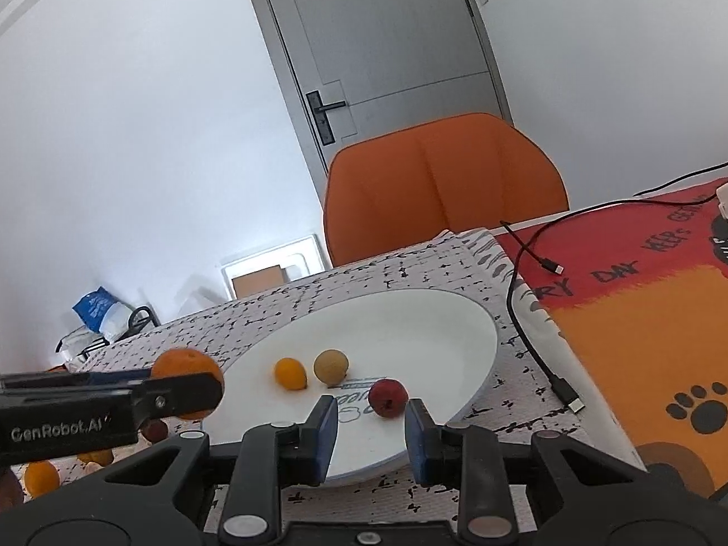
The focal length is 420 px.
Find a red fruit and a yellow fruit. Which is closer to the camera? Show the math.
Red fruit: at (389, 397), depth ≈ 25.2 cm
Yellow fruit: at (330, 367), depth ≈ 30.6 cm
Compare the depths: 25.2 < 30.6
Closer to the camera: red fruit
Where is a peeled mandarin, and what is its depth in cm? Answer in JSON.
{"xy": [42, 478], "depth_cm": 26.4}
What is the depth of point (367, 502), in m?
0.207
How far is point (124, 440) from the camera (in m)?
0.123
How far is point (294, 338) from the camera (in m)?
0.350
